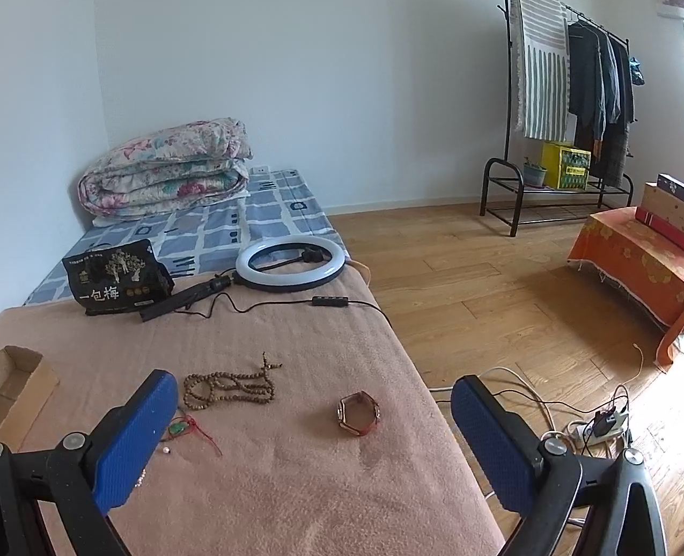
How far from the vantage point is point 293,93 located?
152.7 cm

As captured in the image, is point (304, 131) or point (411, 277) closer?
point (411, 277)

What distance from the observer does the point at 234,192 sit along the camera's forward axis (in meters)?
1.27

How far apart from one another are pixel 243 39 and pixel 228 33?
8.5 cm

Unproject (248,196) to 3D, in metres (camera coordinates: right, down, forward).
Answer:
(-0.392, -0.344, 1.323)

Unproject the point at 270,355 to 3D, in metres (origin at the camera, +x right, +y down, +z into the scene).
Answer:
(-0.116, 0.126, 0.520)

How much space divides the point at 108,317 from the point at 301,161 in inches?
54.72

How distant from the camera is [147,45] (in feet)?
3.79

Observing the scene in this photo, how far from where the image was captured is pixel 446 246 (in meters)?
1.57

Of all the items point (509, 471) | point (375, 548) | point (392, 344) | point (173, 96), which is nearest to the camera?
point (509, 471)

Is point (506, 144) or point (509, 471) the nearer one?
point (509, 471)

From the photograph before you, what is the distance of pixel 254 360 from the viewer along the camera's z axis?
1.672ft

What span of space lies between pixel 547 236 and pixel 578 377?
3.636 feet

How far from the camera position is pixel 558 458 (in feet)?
0.21

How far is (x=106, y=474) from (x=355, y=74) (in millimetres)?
1892

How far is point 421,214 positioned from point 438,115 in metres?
0.63

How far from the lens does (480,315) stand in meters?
1.11

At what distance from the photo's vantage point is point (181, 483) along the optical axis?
1.032 feet

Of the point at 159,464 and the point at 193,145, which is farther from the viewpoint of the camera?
the point at 193,145

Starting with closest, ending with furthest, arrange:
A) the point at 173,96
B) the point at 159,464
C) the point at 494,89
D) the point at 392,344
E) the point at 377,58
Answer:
the point at 159,464 < the point at 392,344 < the point at 173,96 < the point at 377,58 < the point at 494,89

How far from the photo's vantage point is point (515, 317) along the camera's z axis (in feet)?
3.56

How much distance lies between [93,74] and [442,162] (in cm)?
209.4

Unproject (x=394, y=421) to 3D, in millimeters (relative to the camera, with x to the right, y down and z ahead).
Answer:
(73, 191, 411)
